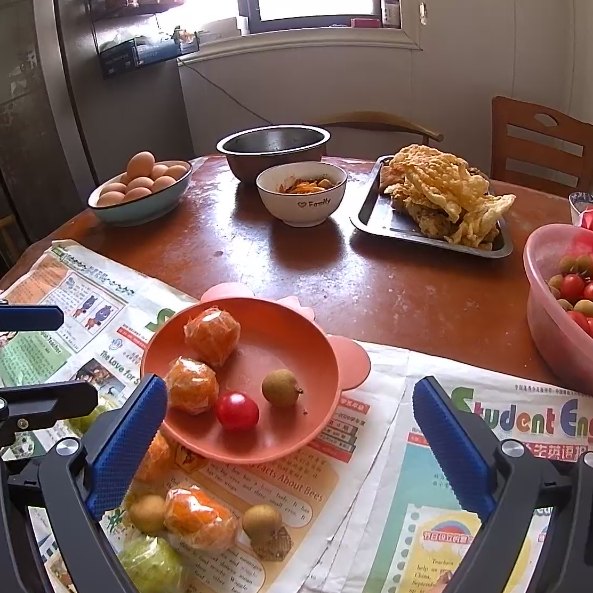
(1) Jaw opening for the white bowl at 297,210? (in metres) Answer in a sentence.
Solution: The real width of the white bowl at 297,210 is roughly 0.100m.
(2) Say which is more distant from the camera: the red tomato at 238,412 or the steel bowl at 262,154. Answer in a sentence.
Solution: In terms of distance to the camera, between the red tomato at 238,412 and the steel bowl at 262,154 the larger belongs to the steel bowl.
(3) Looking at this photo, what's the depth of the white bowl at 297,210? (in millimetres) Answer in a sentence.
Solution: From the viewpoint of this photo, the white bowl at 297,210 is 373mm away.
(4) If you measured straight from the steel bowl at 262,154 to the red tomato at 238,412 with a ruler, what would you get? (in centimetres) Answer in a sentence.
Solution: The actual distance between the steel bowl at 262,154 and the red tomato at 238,412 is close to 36.4cm.
